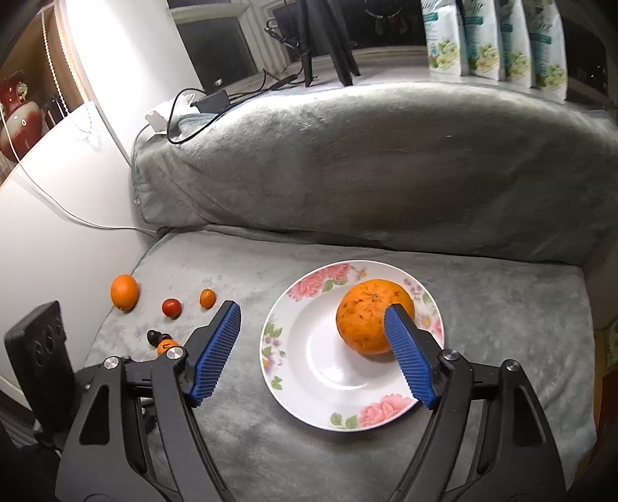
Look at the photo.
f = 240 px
From where the camera sits, does the spot at (340,237) lie nearer than the spot at (251,227)? Answer yes or no.
Yes
From this vantage point, how far off is the spot at (332,113) in cm?
Approximately 19.7 cm
Where along the depth axis is the spot at (426,372), counting from the camera in cm?
Approximately 6.6 cm
